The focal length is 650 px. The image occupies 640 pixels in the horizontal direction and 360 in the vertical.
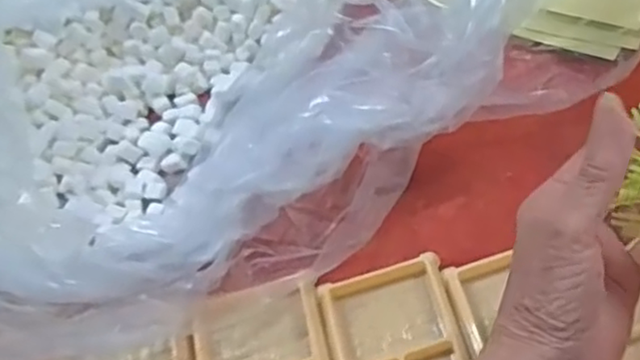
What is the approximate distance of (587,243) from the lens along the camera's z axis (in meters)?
0.249

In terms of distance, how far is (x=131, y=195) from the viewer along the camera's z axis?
49.3 cm

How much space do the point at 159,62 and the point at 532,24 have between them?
0.299 metres

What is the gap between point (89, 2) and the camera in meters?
0.560

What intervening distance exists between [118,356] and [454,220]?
22.2cm

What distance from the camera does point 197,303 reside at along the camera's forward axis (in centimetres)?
42.8

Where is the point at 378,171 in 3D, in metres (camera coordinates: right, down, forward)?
(0.046, -0.006, 0.481)

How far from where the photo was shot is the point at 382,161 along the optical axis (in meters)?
0.484

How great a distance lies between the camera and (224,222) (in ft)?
1.433

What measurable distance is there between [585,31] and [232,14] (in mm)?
288

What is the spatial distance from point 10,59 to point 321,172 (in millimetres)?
244

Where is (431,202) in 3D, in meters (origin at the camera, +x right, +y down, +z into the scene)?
(0.080, 0.016, 0.450)

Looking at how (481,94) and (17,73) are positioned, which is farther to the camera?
(17,73)

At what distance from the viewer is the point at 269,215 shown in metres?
0.443

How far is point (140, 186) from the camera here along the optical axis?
499mm

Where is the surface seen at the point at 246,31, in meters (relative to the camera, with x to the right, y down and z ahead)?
(-0.053, -0.121, 0.562)

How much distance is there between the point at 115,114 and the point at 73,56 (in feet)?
0.184

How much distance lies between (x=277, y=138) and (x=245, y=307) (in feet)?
0.366

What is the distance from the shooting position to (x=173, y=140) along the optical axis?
52.4cm
